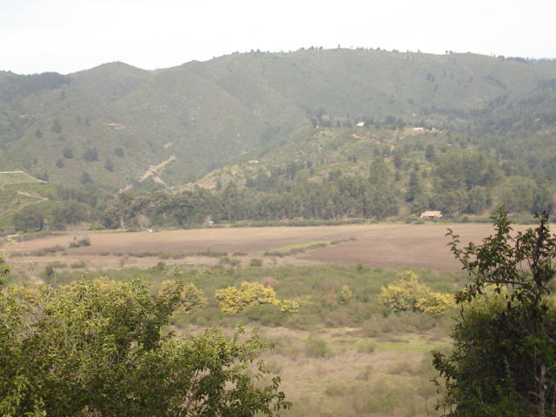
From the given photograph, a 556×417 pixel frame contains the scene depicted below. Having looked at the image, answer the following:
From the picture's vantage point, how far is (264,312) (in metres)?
50.8

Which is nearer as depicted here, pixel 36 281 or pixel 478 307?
pixel 478 307

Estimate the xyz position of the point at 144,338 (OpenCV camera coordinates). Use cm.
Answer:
(-402, 391, 1497)

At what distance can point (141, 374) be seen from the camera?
42.7ft

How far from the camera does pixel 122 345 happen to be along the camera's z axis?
556 inches

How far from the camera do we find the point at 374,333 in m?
43.5

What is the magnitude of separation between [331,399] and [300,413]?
10.0 feet

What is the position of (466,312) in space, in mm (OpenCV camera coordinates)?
(8944, 4937, 23625)

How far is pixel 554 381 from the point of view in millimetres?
10852

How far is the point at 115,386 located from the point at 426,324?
37.0m

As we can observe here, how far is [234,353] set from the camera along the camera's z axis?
1477cm

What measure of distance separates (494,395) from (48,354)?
40.5 feet

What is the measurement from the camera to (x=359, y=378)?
106 feet

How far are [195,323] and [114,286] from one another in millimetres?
32695

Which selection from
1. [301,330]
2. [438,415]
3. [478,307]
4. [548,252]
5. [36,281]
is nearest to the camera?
[548,252]

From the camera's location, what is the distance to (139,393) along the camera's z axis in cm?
1252

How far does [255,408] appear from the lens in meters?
14.0

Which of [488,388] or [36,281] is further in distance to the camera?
[36,281]

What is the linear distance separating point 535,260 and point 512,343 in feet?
9.13

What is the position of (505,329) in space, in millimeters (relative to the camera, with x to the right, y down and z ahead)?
(5730, 3057, 12531)

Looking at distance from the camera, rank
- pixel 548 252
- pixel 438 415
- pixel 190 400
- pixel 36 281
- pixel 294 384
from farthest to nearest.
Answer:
pixel 36 281, pixel 294 384, pixel 438 415, pixel 190 400, pixel 548 252

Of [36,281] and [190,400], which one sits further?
[36,281]

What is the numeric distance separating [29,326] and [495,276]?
37.4 feet
